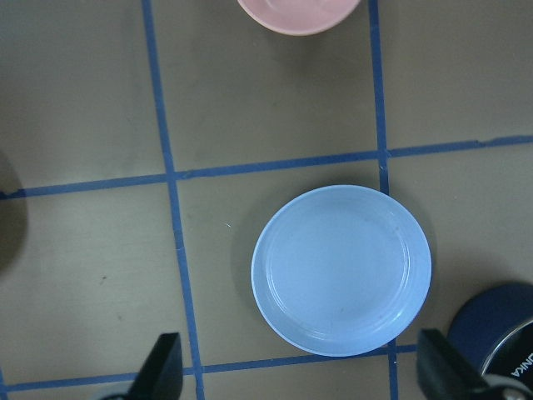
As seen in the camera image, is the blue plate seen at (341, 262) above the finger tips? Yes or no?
Yes.
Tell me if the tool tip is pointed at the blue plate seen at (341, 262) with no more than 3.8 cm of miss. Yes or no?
No.
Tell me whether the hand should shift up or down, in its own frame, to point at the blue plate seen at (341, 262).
Down.
